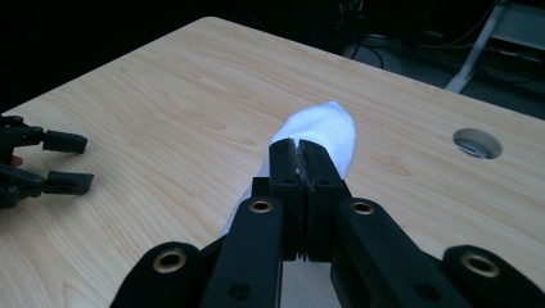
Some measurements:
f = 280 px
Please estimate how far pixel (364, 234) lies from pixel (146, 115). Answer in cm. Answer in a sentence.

distance from pixel (364, 234) to pixel (146, 115) is roughly 38.4 centimeters

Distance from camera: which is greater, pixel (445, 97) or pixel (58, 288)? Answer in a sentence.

Between pixel (445, 97) and pixel (58, 288), the greater distance from the camera belongs to pixel (445, 97).

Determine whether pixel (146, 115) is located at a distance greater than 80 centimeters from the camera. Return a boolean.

False

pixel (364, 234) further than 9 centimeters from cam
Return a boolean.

False

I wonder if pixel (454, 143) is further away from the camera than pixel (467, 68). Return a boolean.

False

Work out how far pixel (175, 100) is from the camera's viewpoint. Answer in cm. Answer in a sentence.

Measured from the camera, pixel (175, 100) is 40.5 centimeters away.

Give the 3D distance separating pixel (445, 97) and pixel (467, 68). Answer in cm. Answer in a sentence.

The estimated distance from pixel (467, 68) to pixel (445, 97) is 126.2 centimeters.

